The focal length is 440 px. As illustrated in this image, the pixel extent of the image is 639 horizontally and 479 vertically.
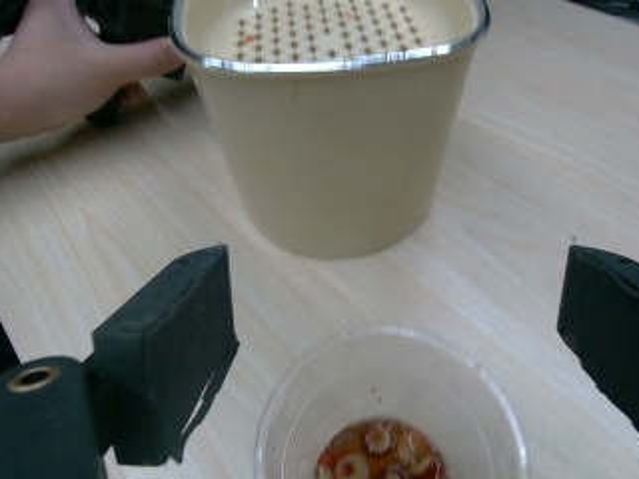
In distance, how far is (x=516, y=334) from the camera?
0.743 ft

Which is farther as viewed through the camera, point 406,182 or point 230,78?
point 406,182

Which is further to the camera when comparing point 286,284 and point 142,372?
point 286,284

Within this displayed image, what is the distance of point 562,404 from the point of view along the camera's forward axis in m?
0.202

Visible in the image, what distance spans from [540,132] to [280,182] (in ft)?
0.753

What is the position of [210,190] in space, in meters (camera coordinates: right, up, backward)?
(-0.076, 0.034, -0.313)

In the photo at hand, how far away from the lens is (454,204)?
0.288 metres

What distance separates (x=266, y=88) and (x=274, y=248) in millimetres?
121

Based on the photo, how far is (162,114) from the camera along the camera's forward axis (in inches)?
14.78

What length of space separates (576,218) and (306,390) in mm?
230

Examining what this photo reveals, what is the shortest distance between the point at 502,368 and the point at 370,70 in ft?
0.521

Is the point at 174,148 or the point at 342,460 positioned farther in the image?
the point at 174,148

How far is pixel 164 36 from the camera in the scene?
0.318 meters

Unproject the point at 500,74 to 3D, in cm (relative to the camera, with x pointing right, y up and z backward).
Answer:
(16.6, 15.1, -38.4)

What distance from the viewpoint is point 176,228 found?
293 millimetres

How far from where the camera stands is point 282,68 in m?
0.166

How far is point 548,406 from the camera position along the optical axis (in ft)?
0.663

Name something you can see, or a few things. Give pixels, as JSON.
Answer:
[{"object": "clear plastic cup", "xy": [388, 398]}]
